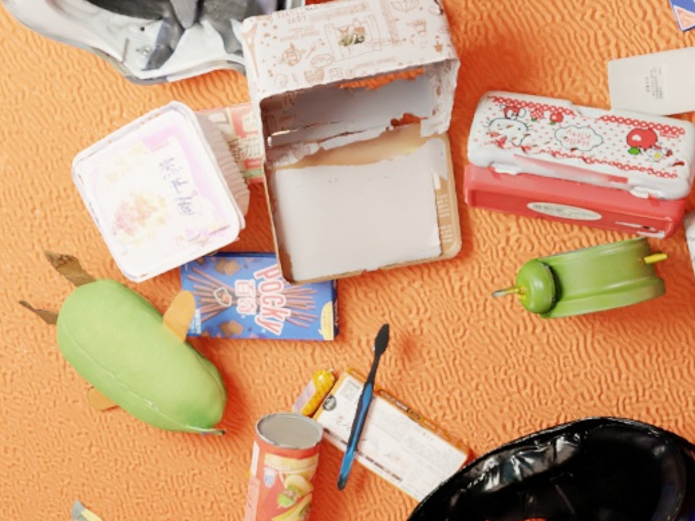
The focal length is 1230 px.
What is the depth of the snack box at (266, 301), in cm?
123.1
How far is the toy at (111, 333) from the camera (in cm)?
124.1
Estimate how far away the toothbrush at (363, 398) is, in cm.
123.3
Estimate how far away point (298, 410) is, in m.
1.266
